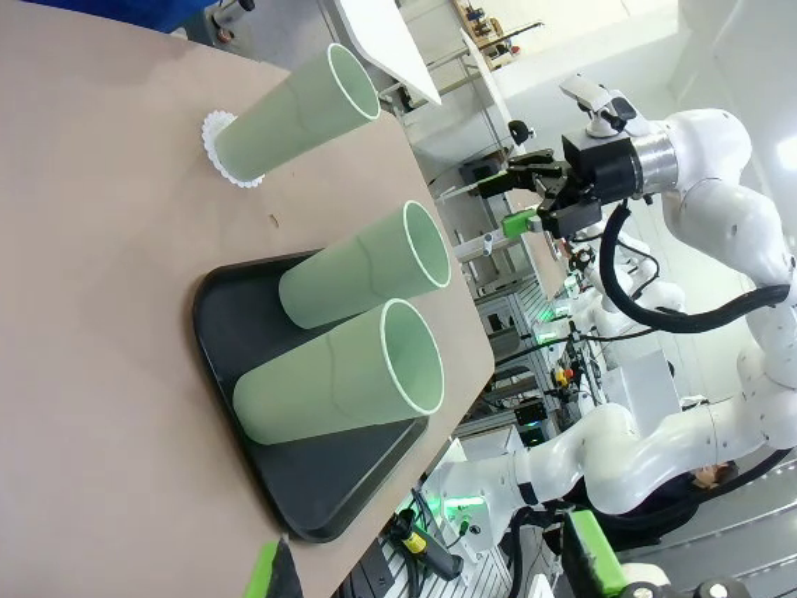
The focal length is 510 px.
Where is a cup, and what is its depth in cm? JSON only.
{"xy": [374, 371], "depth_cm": 32.0}
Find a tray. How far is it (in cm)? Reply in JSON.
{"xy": [318, 482], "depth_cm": 44.3}
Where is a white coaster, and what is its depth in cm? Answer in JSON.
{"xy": [219, 119], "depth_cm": 43.7}
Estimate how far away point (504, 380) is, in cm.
259.6
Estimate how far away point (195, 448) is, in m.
0.338
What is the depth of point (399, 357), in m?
0.393
